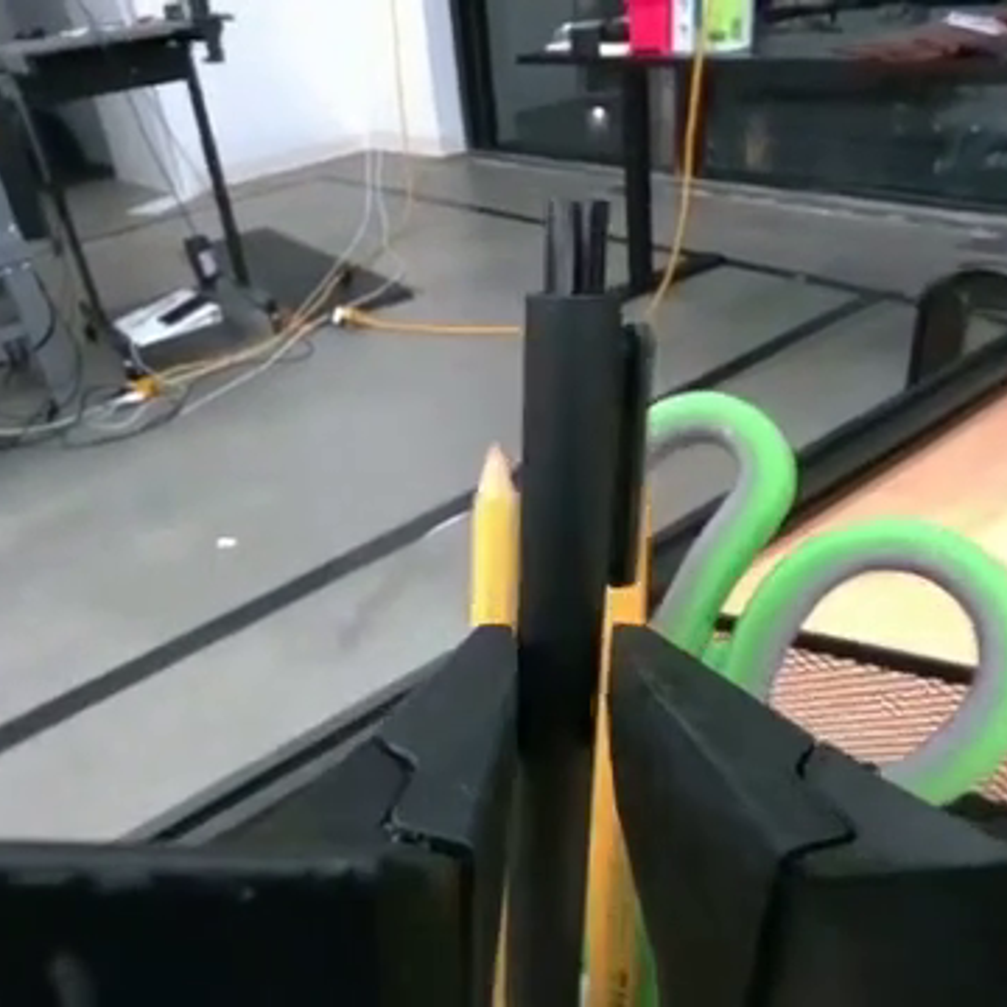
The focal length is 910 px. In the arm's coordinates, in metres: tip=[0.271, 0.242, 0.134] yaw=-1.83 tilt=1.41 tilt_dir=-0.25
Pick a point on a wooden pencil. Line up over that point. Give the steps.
Wooden pencil: at (493, 532)
Going straight down, the gripper lands at: (548, 671)
Offset right in the image: about -0.005 m
Offset up in the image: about 0.007 m
Image right, in the arm's axes = (cos(yaw), sin(yaw)) = (cos(-1.83), sin(-1.83)) = (-0.256, -0.967)
Image up, in the arm's axes = (-sin(yaw), cos(yaw)) = (0.967, -0.256)
Move = offset right * image right + offset up * image up = -0.005 * (-0.256, -0.967) + 0.007 * (0.967, -0.256) = (0.008, 0.003) m
Goal = tip + move = (0.271, 0.242) + (0.008, 0.003) = (0.279, 0.245) m
Length of the move = sqrt(0.008^2 + 0.003^2) = 0.009 m
Lined up already (within 0.02 m)? 0.009 < 0.02, so yes
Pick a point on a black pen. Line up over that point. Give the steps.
Black pen: at (563, 418)
Going straight down, the gripper lands at: (548, 671)
Offset right in the image: about 0.003 m
Offset up in the image: about 0.001 m
Image right, in the arm's axes = (cos(yaw), sin(yaw)) = (cos(-1.83), sin(-1.83)) = (-0.256, -0.967)
Image up, in the arm's axes = (-sin(yaw), cos(yaw)) = (0.967, -0.256)
Move = offset right * image right + offset up * image up = 0.003 * (-0.256, -0.967) + 0.001 * (0.967, -0.256) = (0.000, -0.003) m
Goal = tip + move = (0.271, 0.242) + (0.000, -0.003) = (0.271, 0.239) m
Length of the move = sqrt(0.000^2 + (-0.003)^2) = 0.003 m
Lined up already (within 0.02 m)? 0.003 < 0.02, so yes
